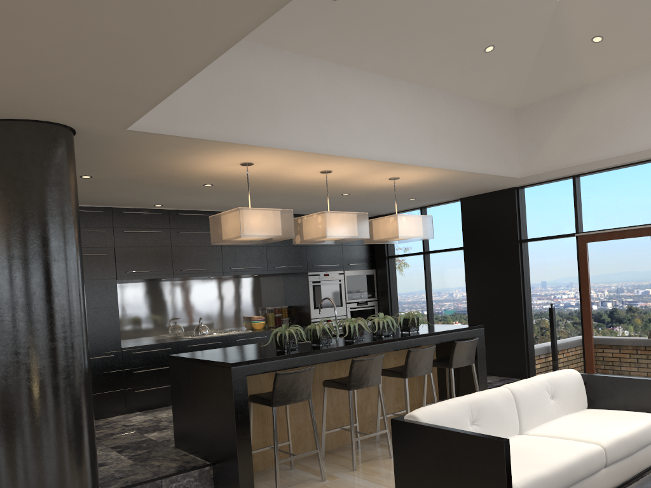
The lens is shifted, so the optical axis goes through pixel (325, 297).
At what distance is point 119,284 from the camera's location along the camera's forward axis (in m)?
7.46

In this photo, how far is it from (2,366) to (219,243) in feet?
7.08

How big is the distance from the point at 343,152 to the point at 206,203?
2606 mm

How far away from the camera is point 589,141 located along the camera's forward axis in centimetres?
599

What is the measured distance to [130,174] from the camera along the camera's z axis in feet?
16.8

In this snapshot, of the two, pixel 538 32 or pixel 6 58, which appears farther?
pixel 538 32

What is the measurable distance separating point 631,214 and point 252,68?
4.50 meters

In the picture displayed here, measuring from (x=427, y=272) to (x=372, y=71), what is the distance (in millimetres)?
4013

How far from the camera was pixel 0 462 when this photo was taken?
11.3ft

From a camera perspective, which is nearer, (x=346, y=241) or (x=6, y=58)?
(x=6, y=58)

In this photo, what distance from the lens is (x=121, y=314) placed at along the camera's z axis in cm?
747

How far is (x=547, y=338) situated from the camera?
7.17 m

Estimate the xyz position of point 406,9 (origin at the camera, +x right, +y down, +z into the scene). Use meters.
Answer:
(0.65, -2.31, 4.49)

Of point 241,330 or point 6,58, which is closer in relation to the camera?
point 6,58

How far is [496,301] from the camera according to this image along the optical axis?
7.61 m

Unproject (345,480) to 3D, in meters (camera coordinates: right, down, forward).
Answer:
(0.16, 1.50, 4.60)

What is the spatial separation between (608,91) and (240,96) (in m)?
3.91

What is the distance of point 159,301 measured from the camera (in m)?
7.79

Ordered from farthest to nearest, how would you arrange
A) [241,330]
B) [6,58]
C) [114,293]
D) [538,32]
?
[241,330]
[114,293]
[538,32]
[6,58]

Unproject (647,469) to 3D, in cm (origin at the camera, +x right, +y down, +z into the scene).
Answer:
(221, 118, 385)

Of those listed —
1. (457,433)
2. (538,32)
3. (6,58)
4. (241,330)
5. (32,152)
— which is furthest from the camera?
(241,330)

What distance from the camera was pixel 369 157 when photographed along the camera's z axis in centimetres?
516

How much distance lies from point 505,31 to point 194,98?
2.94 m
